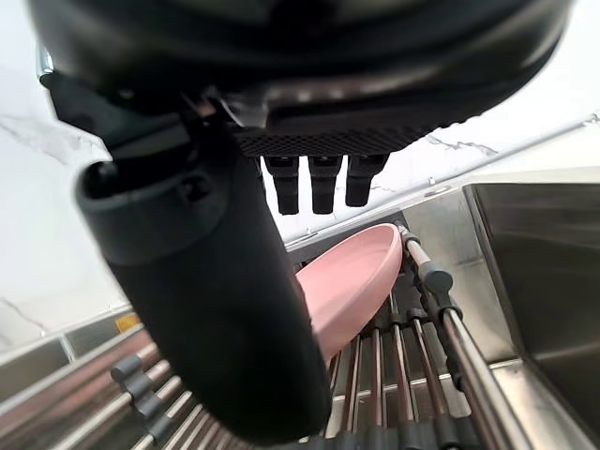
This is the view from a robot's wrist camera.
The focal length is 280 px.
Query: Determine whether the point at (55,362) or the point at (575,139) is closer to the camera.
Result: the point at (575,139)
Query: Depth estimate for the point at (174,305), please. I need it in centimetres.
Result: about 5.5 cm
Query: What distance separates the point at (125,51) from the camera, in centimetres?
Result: about 4.1 cm
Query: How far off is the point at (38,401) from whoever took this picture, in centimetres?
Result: about 18.7 cm
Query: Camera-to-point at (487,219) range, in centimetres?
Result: about 24.4 cm
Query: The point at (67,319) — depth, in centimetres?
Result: about 70.0 cm
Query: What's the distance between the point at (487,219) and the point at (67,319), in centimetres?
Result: about 90.6 cm
